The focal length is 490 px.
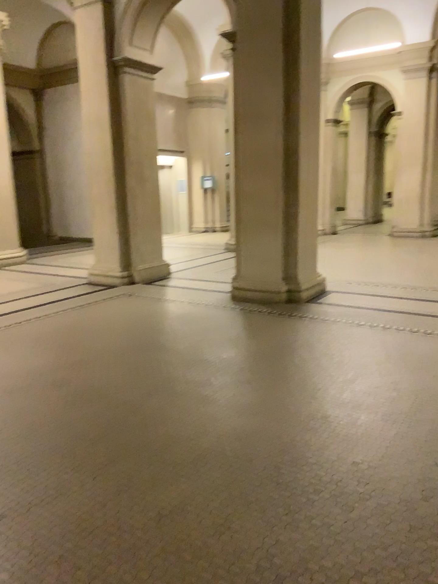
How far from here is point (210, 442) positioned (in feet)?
8.81

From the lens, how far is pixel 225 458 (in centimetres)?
252

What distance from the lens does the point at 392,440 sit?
2654 millimetres

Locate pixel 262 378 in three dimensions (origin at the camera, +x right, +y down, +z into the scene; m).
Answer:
(0.33, 0.69, 3.58)

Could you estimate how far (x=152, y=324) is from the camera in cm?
496

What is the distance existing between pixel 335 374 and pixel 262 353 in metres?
0.70

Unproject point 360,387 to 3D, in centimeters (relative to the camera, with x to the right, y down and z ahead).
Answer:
(99, 71, 337)

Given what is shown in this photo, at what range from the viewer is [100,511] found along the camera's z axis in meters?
2.13

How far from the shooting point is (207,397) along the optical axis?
3.29m

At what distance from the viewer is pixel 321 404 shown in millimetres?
3139

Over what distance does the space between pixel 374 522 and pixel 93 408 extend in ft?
6.05

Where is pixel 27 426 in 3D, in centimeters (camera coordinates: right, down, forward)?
(-115, 85, 292)

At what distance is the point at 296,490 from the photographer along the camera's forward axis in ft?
7.33

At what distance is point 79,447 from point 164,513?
774 millimetres

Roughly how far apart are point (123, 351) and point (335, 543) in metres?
2.68

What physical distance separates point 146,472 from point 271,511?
67 centimetres

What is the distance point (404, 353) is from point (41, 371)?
293 cm

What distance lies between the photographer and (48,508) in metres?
2.16
